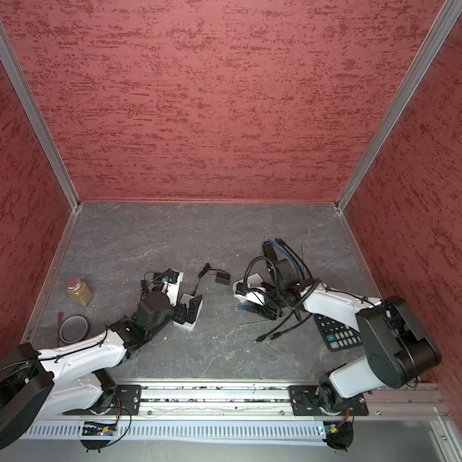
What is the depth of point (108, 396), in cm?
65.2
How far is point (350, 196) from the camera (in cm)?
122.4
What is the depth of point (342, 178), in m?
1.180
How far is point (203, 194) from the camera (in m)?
1.244
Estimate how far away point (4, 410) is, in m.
0.413
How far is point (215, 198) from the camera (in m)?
1.264
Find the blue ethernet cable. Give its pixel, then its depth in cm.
(271, 241), 109.8 cm
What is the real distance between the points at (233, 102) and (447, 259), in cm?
76.5
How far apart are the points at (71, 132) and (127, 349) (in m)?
0.796
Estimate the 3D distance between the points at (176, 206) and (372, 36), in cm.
85.5
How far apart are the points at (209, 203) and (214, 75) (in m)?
0.533
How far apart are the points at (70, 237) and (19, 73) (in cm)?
58.1
